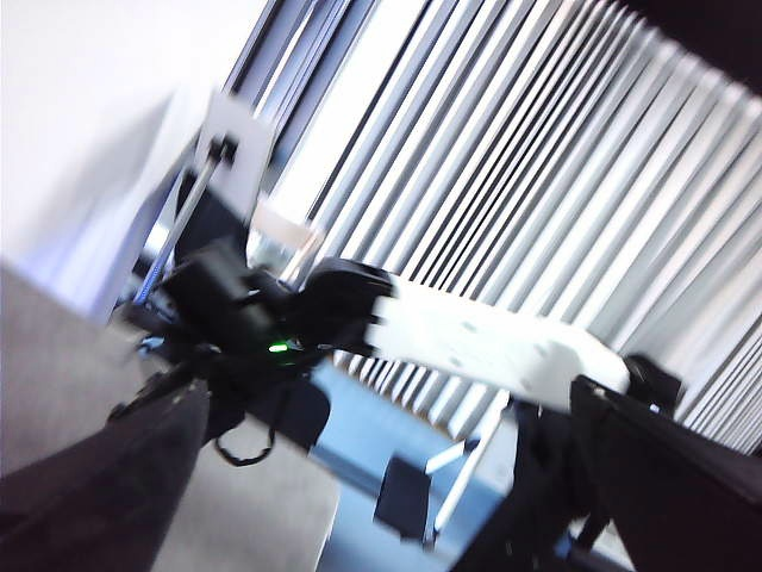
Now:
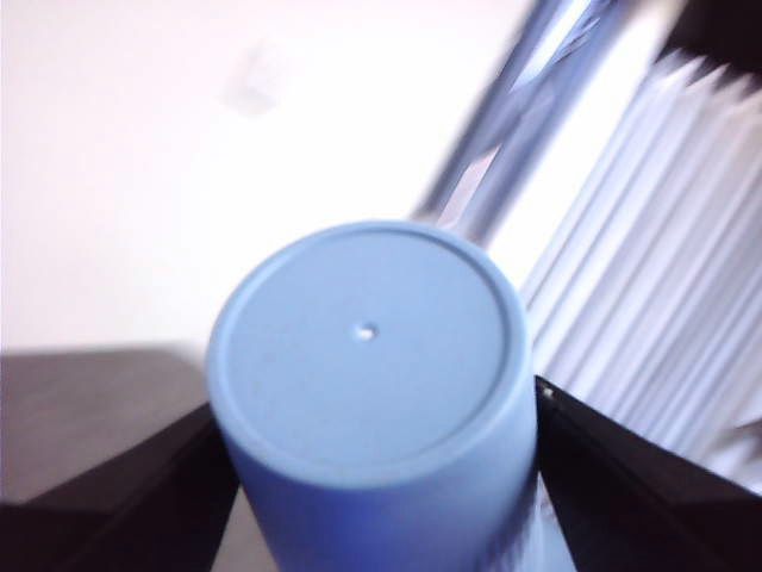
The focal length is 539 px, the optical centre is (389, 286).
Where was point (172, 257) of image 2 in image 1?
out of view
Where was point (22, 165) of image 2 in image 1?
out of view
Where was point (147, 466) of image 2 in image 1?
on the gripper
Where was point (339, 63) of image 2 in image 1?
out of view
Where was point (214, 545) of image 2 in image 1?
on the gripper
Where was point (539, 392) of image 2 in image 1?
on the gripper
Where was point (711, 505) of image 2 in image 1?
on the gripper
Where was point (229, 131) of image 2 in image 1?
out of view
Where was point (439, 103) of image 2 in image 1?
out of view
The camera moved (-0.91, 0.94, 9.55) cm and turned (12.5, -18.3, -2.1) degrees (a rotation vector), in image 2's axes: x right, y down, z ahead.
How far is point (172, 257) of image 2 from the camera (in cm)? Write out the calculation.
Match in image 1: out of view, so can't triangulate
Estimated depth ≈ 89.9 cm
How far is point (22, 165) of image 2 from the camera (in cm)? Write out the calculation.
Match in image 1: out of view, so can't triangulate
Estimated depth ≈ 62.9 cm
